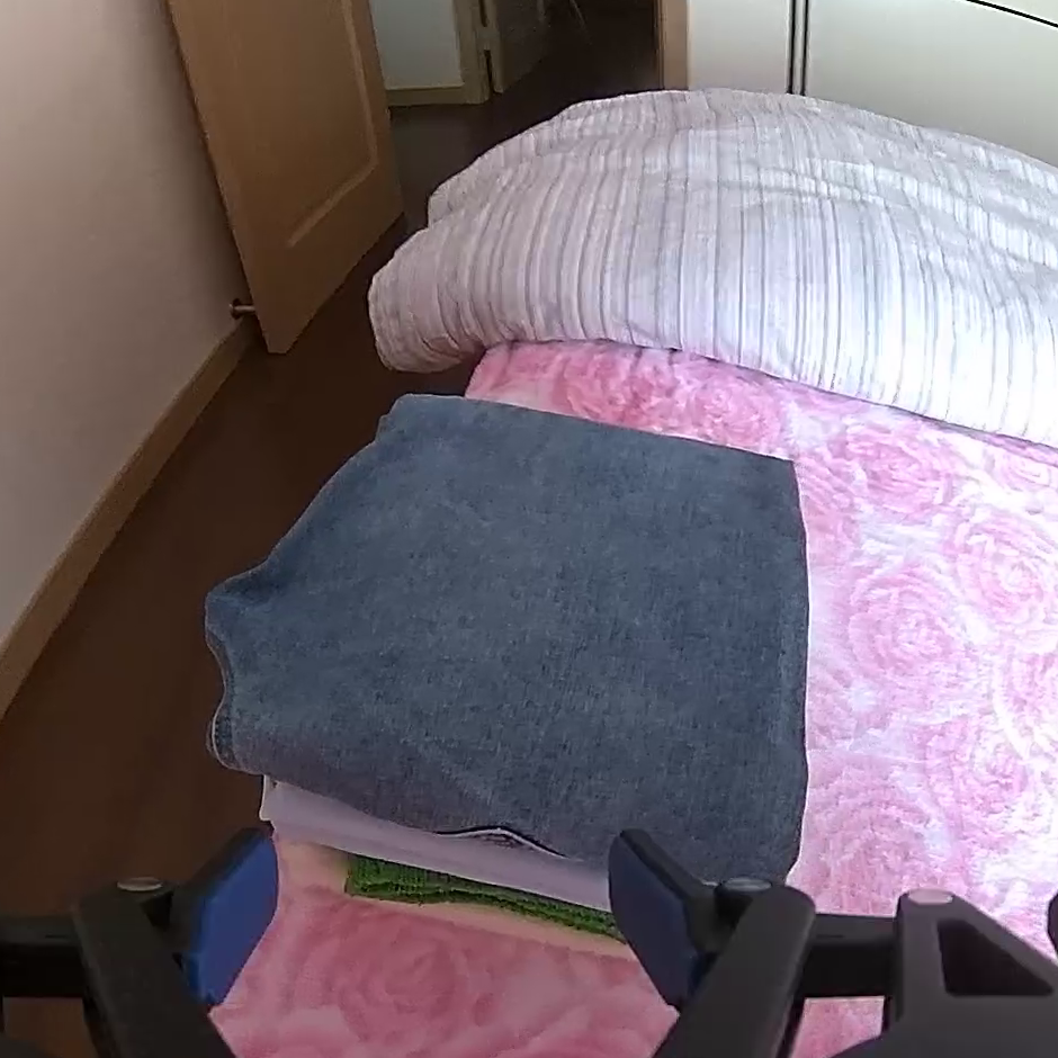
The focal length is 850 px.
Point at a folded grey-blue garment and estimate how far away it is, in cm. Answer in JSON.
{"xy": [529, 622], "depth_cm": 36.3}
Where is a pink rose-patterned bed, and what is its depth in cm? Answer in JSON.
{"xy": [1024, 645], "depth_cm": 55.0}
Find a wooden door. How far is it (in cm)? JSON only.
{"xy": [281, 116], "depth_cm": 157.2}
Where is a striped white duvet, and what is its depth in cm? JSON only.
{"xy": [855, 240], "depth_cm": 66.6}
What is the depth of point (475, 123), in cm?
267.9
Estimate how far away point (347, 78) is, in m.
1.764
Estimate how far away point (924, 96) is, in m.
1.400
